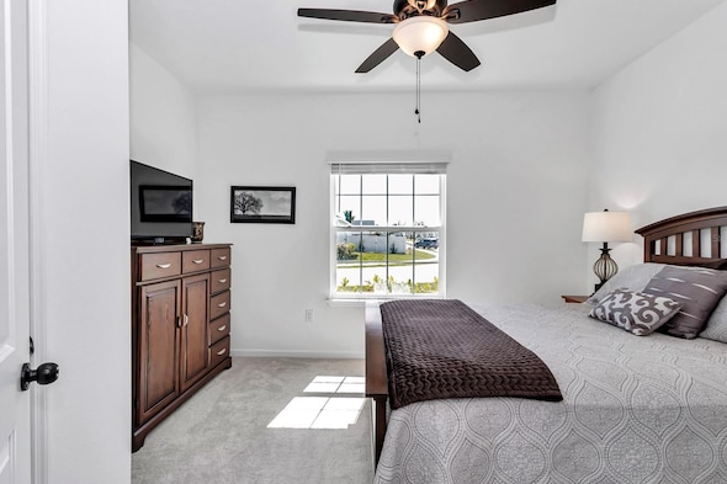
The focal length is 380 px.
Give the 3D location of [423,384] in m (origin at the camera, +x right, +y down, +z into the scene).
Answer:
(0.20, 0.48, 1.27)

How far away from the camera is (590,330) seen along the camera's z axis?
1.90 m

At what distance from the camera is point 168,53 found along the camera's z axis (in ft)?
9.35

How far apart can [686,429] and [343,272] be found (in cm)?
288

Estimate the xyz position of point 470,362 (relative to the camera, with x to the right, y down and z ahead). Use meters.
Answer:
(0.39, 0.44, 1.37)

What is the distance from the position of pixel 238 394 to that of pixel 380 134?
258 cm

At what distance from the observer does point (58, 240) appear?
1.10 meters

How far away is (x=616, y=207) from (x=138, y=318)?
3.68 metres

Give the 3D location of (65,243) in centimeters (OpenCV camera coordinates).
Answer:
(-89, 0, 112)

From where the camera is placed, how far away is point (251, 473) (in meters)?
1.92

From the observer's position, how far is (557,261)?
3.63 meters

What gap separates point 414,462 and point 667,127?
2907 mm

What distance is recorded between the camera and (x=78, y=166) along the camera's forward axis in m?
1.16

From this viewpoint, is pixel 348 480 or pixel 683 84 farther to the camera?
pixel 683 84

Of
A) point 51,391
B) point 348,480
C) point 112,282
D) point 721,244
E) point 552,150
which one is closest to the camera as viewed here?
point 51,391

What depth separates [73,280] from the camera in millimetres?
1153

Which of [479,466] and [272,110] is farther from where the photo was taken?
[272,110]

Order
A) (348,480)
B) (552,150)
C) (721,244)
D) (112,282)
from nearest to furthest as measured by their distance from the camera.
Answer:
(112,282)
(348,480)
(721,244)
(552,150)

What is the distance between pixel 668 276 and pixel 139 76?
3716mm

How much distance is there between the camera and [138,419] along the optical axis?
2.15 metres

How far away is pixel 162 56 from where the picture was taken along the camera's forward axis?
2.89 meters

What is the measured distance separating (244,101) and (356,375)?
9.18ft

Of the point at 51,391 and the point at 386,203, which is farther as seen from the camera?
the point at 386,203
